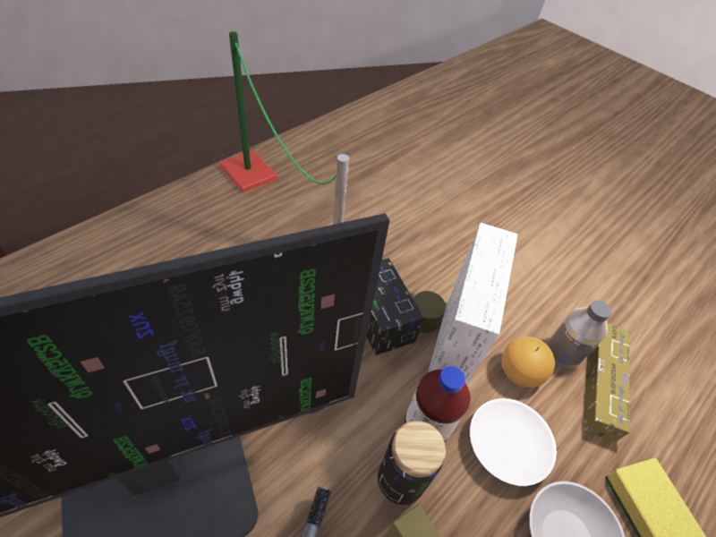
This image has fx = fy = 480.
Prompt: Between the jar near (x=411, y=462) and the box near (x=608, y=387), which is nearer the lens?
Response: jar

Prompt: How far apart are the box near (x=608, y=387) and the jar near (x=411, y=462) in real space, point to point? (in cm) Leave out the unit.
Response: 36.9

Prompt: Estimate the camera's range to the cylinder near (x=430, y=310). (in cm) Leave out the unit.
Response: 77.2

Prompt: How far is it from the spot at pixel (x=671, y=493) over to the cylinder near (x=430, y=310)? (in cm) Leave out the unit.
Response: 40.3

